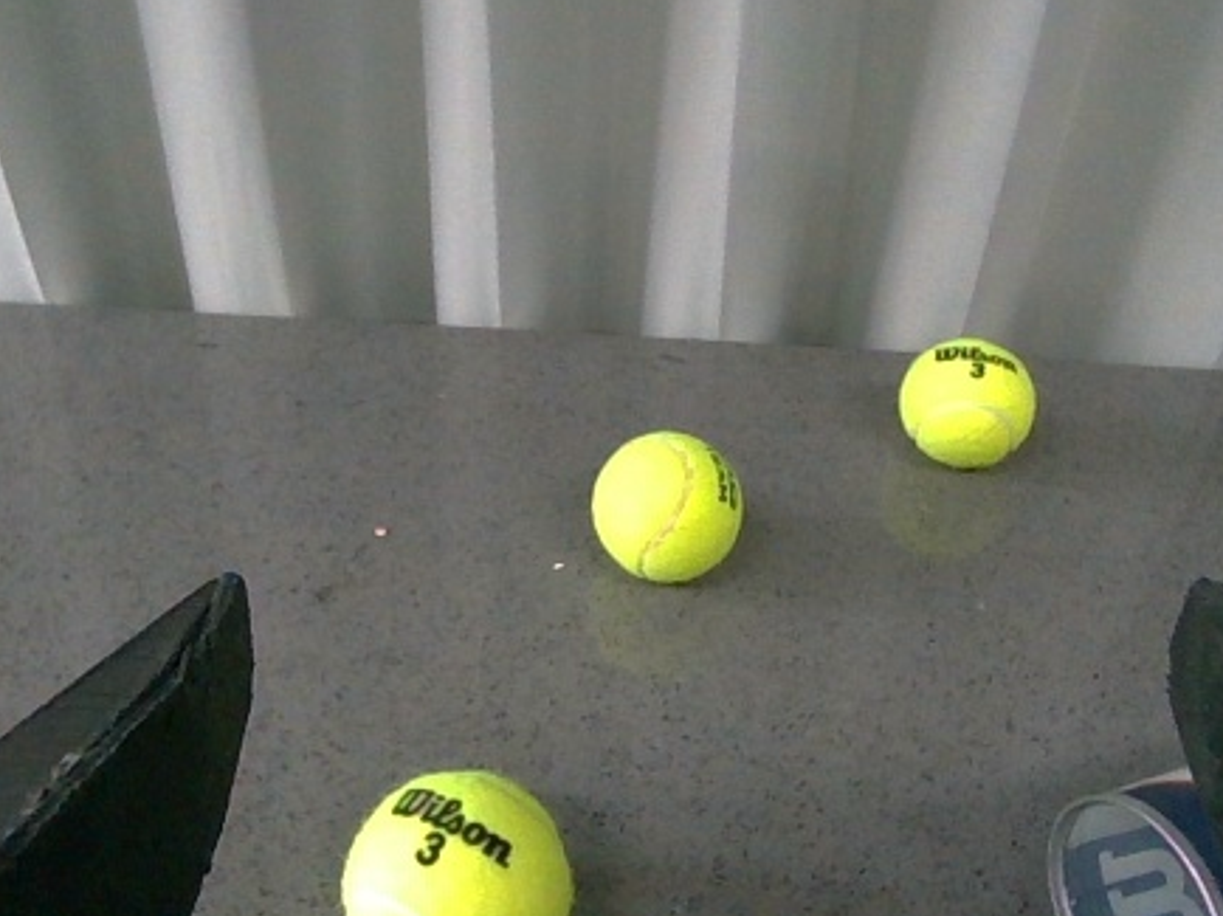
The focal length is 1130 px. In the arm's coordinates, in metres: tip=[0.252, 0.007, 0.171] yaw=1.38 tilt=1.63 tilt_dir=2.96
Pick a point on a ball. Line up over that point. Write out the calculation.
Ball: pixel (460, 886)
Going straight down, the gripper lands: below the picture
Error right in the picture ≈ -0.042 m
Error up in the picture ≈ 0.133 m
Picture right, in the arm's axes = (cos(yaw), sin(yaw)) = (cos(1.38), sin(1.38)) = (0.190, 0.982)
Picture up, in the arm's axes = (-sin(yaw), cos(yaw)) = (-0.982, 0.190)
Move = error right × picture right + error up × picture up = -0.042 × (0.190, 0.982) + 0.133 × (-0.982, 0.190) = (-0.139, -0.016) m
Goal = tip + move = (0.252, 0.007) + (-0.139, -0.016) = (0.113, -0.009) m
Distance to move = √((-0.139)² + (-0.016)²) = 0.140 m
Lined up before moving (within 0.02 m)? 0.140 ≥ 0.02, so no
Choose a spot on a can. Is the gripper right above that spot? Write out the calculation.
Can: pixel (1111, 858)
Going straight down, the gripper lands: below the picture
Error right in the picture ≈ 0.152 m
Error up in the picture ≈ 0.158 m
Picture right, in the arm's axes = (cos(yaw), sin(yaw)) = (cos(1.38), sin(1.38)) = (0.190, 0.982)
Picture up, in the arm's axes = (-sin(yaw), cos(yaw)) = (-0.982, 0.190)
Move = error right × picture right + error up × picture up = 0.152 × (0.190, 0.982) + 0.158 × (-0.982, 0.190) = (-0.126, 0.179) m
Goal = tip + move = (0.252, 0.007) + (-0.126, 0.179) = (0.126, 0.186) m
Distance to move = √((-0.126)² + 0.179²) = 0.219 m
Lined up (within 0.02 m)? 0.219 ≥ 0.02, so no
